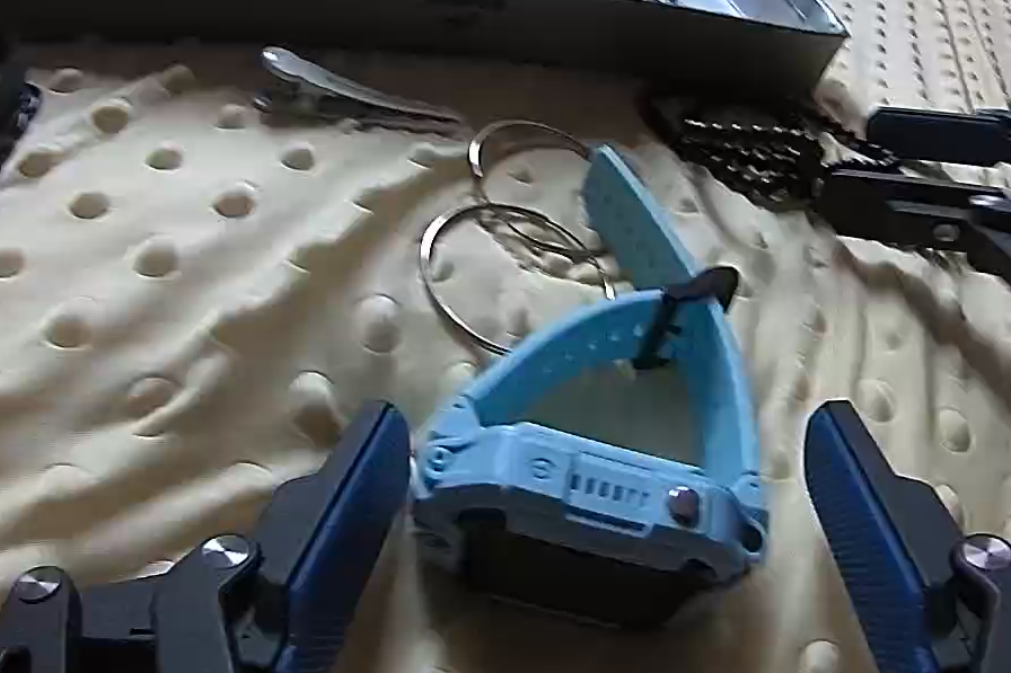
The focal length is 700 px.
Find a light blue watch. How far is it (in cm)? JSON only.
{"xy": [537, 515], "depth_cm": 8.7}
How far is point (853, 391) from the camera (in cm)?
14.9
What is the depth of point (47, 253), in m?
0.095
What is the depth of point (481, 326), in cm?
13.6
